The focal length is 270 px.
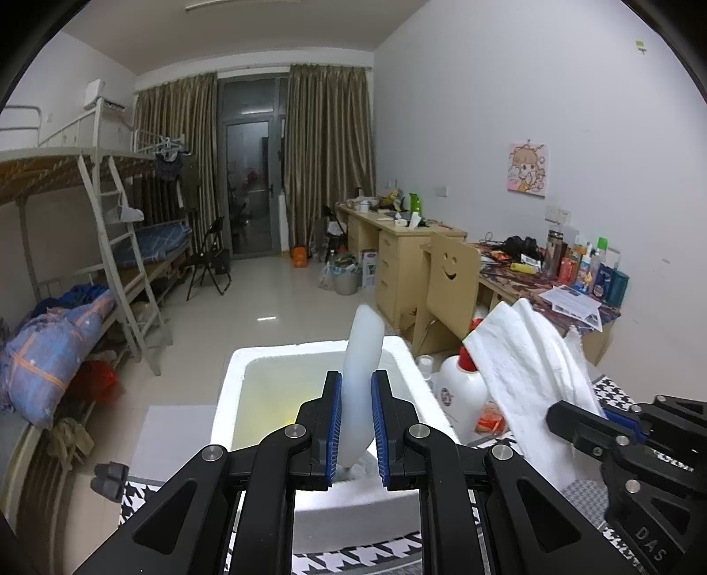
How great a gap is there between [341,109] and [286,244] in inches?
79.89

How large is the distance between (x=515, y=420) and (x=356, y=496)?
10.0 cm

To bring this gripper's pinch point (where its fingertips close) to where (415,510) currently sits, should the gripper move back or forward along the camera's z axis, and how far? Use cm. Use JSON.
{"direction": "forward", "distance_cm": 2.5}

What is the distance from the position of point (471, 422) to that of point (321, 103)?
3.801 metres

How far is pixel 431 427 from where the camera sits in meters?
0.081

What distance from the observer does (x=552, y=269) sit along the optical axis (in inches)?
39.15

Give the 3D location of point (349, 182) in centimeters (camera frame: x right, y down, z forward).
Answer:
(-8.6, -167.8, 338.9)

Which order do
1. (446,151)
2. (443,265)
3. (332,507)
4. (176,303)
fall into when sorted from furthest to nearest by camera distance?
(176,303) → (446,151) → (443,265) → (332,507)

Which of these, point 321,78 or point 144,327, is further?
point 321,78

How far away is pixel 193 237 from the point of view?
3.014 metres

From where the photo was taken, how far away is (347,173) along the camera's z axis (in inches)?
131.22

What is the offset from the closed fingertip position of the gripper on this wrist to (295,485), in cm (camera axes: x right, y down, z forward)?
(-1.7, 1.8, -6.4)

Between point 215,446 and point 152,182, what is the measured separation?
13.081 feet

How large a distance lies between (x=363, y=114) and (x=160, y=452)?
3922 mm

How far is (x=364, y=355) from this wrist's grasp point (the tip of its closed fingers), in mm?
12

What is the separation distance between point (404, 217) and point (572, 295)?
138.0 centimetres

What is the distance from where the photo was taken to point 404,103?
2.267 meters

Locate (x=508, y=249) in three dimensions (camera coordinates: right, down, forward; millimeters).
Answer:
(767, -292, 1190)

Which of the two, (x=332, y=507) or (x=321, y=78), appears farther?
(x=321, y=78)

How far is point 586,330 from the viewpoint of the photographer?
60.5 centimetres

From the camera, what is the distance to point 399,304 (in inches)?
74.45

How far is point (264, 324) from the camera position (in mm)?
2042

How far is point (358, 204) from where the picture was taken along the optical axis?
2638mm

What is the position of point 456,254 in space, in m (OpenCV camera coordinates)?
(0.421, -0.222, 1.073)

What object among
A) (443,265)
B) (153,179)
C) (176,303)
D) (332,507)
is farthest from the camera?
(153,179)

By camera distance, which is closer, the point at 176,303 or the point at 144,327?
the point at 144,327

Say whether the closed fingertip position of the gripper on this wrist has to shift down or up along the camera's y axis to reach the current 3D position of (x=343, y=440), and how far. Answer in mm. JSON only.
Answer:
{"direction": "down", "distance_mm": 25}
